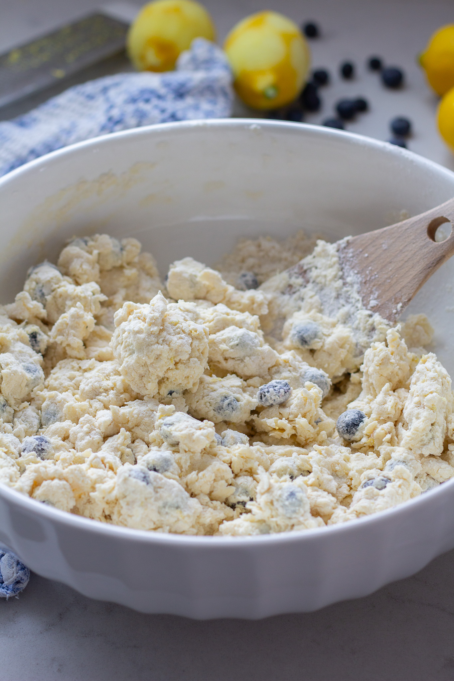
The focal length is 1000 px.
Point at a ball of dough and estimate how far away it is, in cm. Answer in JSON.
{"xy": [160, 346], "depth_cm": 45.2}
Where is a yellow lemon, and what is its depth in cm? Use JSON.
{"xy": [267, 59], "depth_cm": 65.3}
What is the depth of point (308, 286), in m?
0.526
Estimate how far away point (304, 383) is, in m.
0.475
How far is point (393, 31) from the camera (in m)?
0.779
